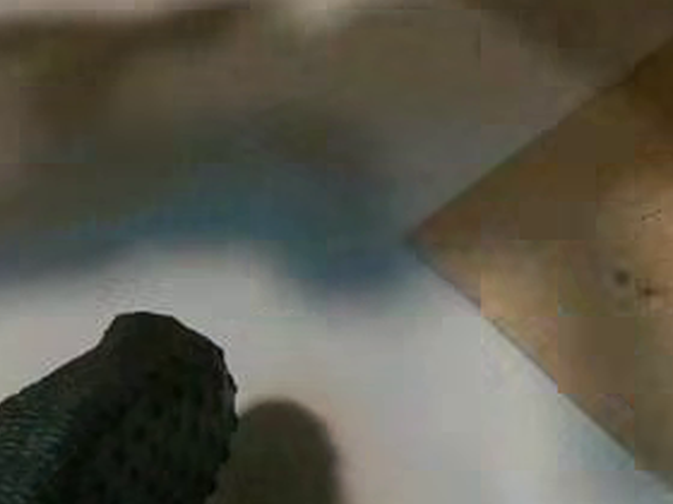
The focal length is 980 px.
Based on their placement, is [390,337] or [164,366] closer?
[164,366]

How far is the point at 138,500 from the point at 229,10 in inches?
4.09

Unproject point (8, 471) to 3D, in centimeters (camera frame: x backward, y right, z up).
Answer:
(-7.0, -2.2, -1.5)

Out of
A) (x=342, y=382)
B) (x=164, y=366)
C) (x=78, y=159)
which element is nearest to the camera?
(x=164, y=366)

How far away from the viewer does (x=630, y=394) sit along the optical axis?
103mm

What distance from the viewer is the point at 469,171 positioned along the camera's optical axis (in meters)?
0.129

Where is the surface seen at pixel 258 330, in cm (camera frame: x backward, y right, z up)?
(-11.9, -0.9, -0.9)

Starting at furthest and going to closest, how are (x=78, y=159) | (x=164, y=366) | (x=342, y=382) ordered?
(x=78, y=159)
(x=342, y=382)
(x=164, y=366)

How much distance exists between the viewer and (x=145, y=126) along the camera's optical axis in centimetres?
14.8

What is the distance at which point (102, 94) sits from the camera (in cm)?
15.5

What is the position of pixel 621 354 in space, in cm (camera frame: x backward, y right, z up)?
(-10.7, 3.2, -1.2)

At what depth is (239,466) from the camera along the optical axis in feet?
0.354

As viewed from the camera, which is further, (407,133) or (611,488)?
(407,133)

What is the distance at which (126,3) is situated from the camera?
169 mm

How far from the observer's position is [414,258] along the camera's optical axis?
0.122m

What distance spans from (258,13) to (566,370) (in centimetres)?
8.6

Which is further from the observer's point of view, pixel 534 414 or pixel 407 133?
pixel 407 133

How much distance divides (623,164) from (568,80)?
1.8 centimetres

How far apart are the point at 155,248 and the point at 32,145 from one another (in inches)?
1.26

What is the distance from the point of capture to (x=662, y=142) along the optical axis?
0.412 ft

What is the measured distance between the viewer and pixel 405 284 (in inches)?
4.70

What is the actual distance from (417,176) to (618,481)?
51 mm
